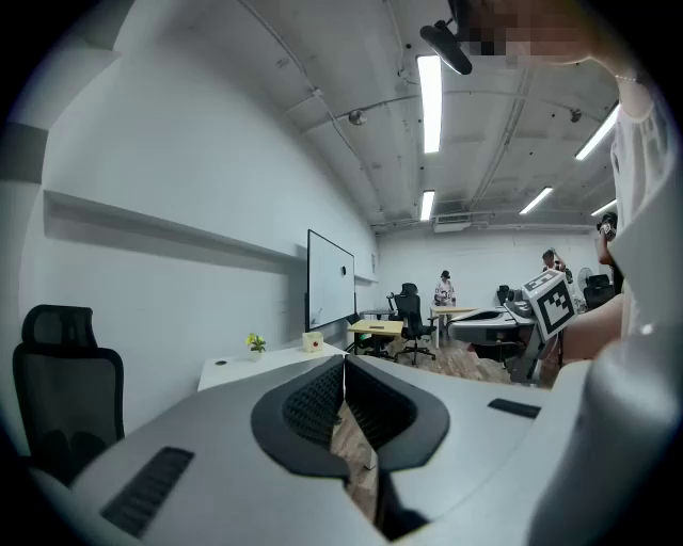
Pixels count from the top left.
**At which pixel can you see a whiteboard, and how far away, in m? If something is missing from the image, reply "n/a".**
(331, 279), 1.76 m

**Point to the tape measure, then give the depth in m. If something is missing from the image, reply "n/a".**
n/a

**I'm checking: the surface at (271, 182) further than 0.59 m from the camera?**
Yes.

